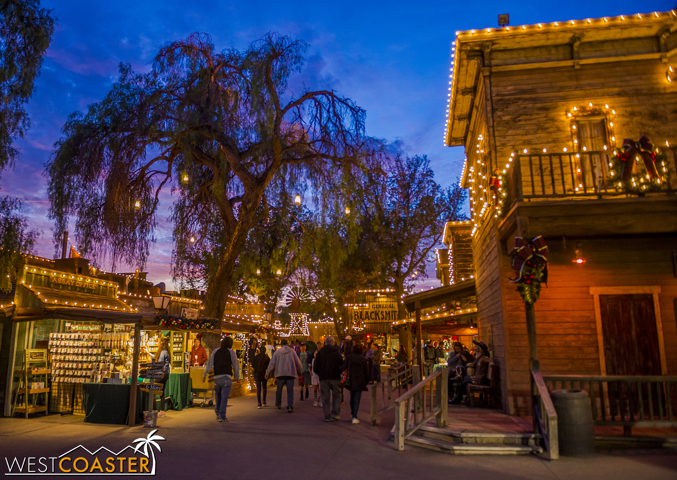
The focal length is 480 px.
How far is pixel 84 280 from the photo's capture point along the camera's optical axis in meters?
15.2

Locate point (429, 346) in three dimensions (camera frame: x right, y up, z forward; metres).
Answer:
(3.85, -4.50, 20.44)

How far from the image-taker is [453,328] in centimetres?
2100

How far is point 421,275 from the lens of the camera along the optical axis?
30031 millimetres

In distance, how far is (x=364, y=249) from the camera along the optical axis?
29328 mm

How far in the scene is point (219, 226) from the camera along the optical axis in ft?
51.8

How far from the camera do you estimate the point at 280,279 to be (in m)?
31.8

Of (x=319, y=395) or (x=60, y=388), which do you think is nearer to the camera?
(x=60, y=388)

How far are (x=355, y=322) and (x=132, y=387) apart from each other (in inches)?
641

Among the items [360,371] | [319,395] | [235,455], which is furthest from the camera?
[319,395]

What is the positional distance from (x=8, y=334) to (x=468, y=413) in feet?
34.9

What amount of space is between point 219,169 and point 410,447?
9.05m

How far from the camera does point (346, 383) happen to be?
11.4 m

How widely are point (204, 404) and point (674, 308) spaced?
11.4 metres

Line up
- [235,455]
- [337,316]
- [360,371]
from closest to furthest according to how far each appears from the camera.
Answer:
[235,455] < [360,371] < [337,316]

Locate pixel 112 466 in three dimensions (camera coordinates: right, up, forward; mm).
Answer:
(-3032, -3029, 6465)

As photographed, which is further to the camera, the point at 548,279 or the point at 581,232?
the point at 548,279

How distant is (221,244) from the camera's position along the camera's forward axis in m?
16.5

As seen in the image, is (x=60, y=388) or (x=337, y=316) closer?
(x=60, y=388)

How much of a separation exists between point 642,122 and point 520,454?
25.2 feet

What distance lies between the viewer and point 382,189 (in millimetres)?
14336

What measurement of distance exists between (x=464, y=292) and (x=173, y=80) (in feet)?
35.4

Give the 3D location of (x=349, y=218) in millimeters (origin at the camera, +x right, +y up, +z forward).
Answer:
(318, 625, 14258)
